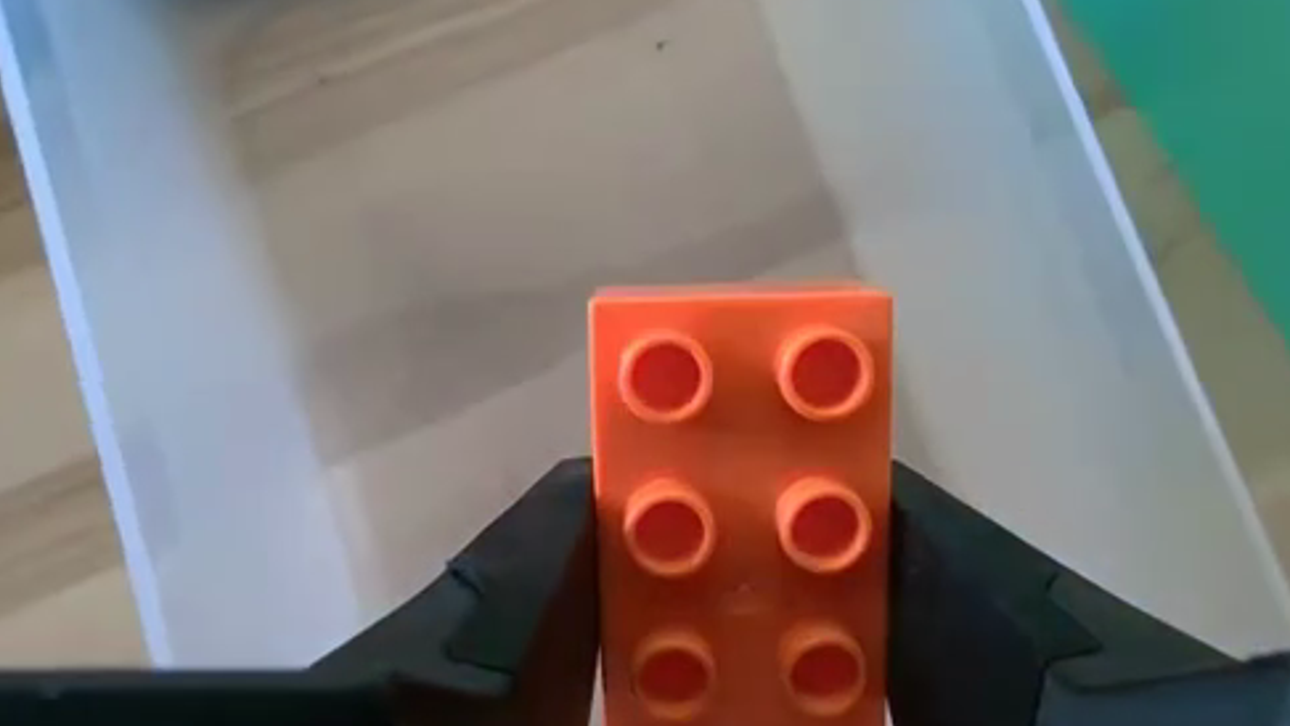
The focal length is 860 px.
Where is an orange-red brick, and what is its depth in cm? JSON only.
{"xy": [745, 533], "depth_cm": 8.8}
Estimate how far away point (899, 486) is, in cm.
9.6
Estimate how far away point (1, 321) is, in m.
0.156
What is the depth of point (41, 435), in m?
0.154
